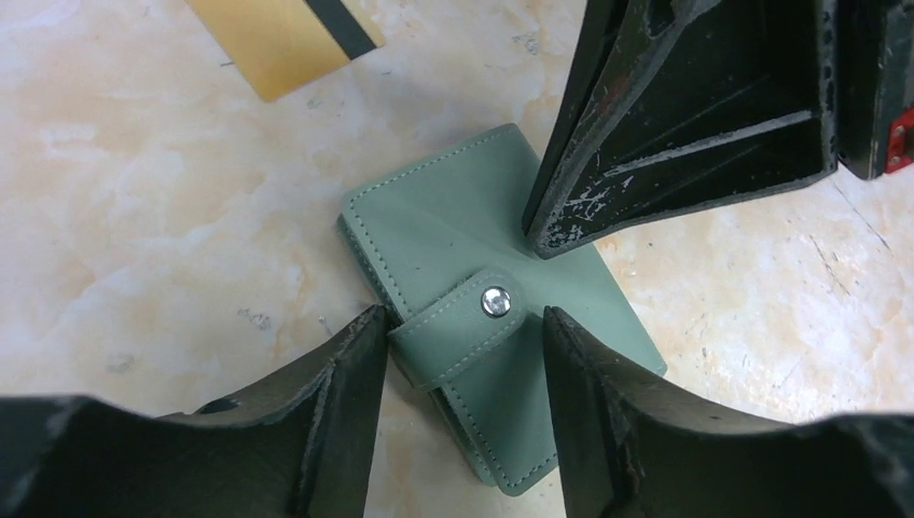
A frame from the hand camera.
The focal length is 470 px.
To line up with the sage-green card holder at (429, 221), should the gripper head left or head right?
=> left
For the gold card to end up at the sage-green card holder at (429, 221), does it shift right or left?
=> right
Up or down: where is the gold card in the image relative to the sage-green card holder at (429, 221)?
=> up
